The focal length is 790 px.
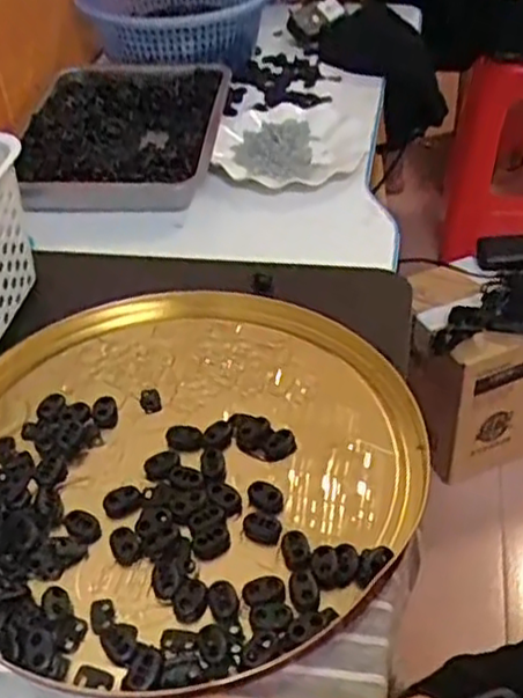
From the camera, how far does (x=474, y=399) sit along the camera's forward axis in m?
1.278

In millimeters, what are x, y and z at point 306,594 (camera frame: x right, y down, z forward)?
(23, 125, 394)

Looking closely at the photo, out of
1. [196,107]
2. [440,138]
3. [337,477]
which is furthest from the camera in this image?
[440,138]

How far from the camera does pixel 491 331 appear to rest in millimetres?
1228

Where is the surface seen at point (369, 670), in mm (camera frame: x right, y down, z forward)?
(52, 155, 371)

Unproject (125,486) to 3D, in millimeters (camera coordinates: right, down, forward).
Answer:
(-79, 80, 452)

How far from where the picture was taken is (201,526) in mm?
430

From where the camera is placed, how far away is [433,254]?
7.008 ft

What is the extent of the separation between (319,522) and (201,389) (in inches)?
5.28

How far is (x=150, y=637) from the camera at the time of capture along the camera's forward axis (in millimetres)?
389

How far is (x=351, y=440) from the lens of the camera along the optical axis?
0.476 meters

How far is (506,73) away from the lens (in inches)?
65.08

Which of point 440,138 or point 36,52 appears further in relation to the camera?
point 440,138

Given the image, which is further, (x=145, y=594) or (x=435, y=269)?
(x=435, y=269)

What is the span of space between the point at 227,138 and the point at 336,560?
69.2cm

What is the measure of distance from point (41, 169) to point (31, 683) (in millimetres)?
676

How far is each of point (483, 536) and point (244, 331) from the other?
1080mm

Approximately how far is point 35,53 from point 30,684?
0.933m

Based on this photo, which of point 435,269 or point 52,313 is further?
point 435,269

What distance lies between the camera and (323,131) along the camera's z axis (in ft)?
3.333

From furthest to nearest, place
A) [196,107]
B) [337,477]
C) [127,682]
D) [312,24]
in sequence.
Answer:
1. [312,24]
2. [196,107]
3. [337,477]
4. [127,682]

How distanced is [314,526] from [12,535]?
0.545 feet

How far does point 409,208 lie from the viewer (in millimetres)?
2109
